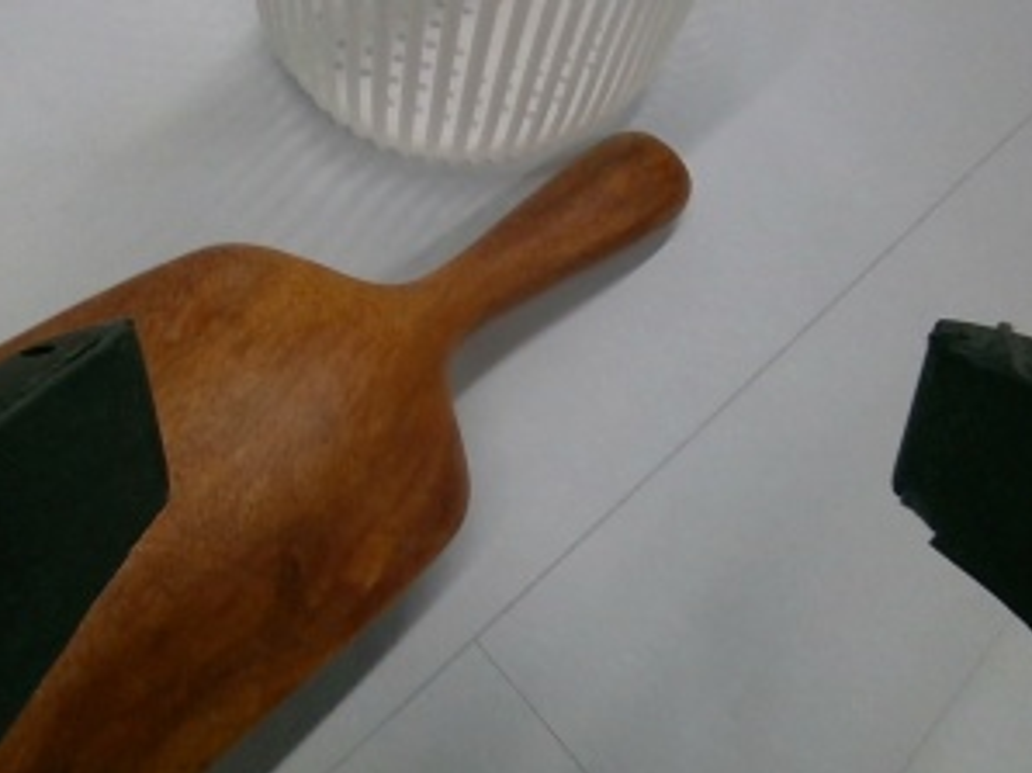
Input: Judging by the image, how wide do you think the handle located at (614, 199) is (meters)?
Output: 0.022 meters.
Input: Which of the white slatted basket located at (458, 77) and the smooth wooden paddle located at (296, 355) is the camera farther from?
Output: The white slatted basket.
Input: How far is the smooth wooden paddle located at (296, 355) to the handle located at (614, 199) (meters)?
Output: 0.095 meters.
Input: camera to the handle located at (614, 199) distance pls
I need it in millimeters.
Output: 191 millimeters.
